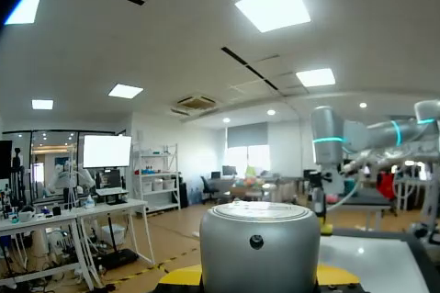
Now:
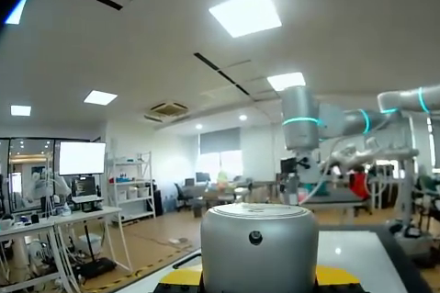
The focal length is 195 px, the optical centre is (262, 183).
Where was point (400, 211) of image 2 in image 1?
[426, 215]
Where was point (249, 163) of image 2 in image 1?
[276, 158]
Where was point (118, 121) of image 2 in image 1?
[143, 114]
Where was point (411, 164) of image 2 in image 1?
[438, 168]
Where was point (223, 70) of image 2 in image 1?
[251, 64]
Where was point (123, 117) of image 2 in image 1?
[149, 110]
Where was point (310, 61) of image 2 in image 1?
[340, 57]
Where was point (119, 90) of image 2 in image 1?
[145, 83]
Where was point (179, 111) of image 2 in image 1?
[206, 105]
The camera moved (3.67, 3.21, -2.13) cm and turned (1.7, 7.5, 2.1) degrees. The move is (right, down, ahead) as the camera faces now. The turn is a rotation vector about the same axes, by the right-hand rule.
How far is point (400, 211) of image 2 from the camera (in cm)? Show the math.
Match in image 1: (426, 215)
Lens distortion: too large to triangulate
Depth ~ 184.4 cm
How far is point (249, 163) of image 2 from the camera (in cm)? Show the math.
Match in image 1: (276, 158)
Lens distortion: small
Corrected for the turn = (276, 158) rotated by (-1.7, -7.5, -2.1) degrees = (250, 164)
Parallax in x = 250 - 249 = 1 px, too small to triangulate
Depth ~ 528.7 cm
